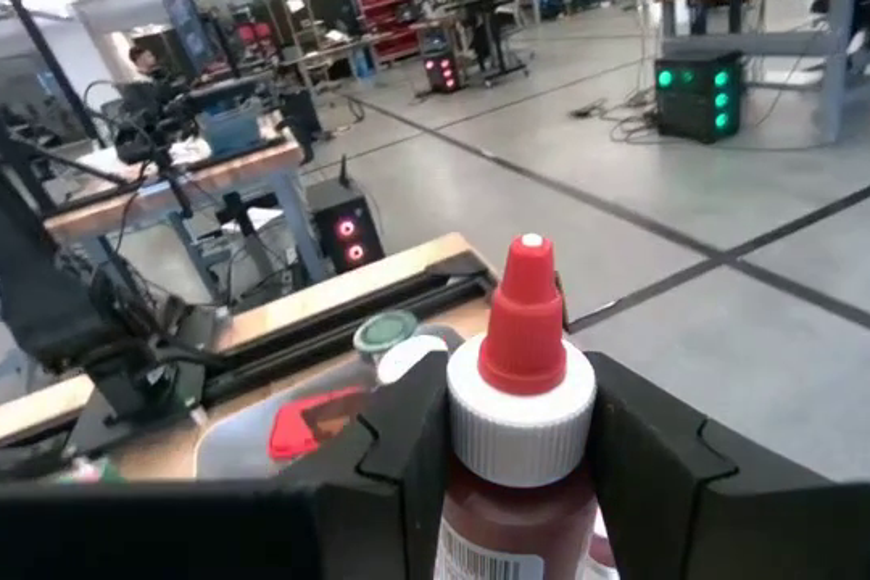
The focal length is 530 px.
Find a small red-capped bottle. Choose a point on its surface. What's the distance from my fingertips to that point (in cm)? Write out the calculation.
Where the fingertips would meet: at (521, 375), depth ≈ 10.9 cm
Small red-capped bottle: at (521, 505), depth ≈ 9.0 cm
Forward = object depth - fingertip depth = 9.0 - 10.9 = -1.9 cm
Right of the fingertips ≈ -0.2 cm
Down from the fingertips ≈ 1.9 cm
Total distance = √(forward² + right² + down²) = √((-1.9)² + (-0.2)² + 1.9²) = 2.7 cm
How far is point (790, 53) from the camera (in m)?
2.761
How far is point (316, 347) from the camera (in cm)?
54.0
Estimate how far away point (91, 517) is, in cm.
3.4
